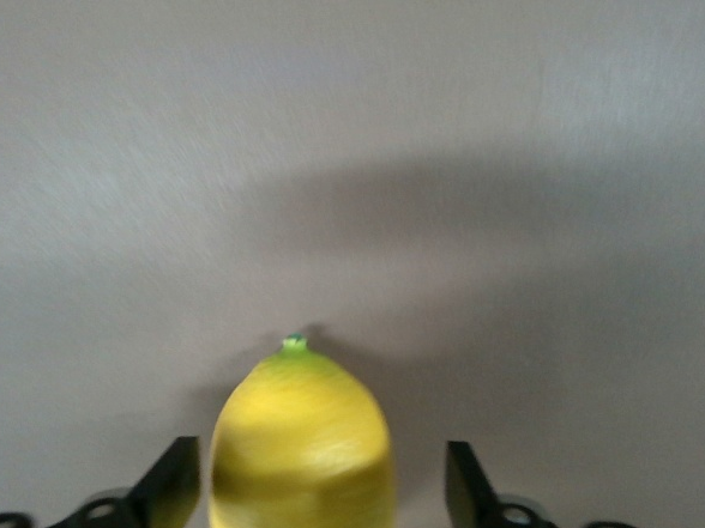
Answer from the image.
Estimate how far the lemon near (302, 497) sits to the left or right of the gripper tips. Report lengths in inches.
0.2 inches left.

Where along the depth axis is the lemon near (302, 497), counting from the camera?
Options: 9.4 inches | 5.5 inches
5.5 inches

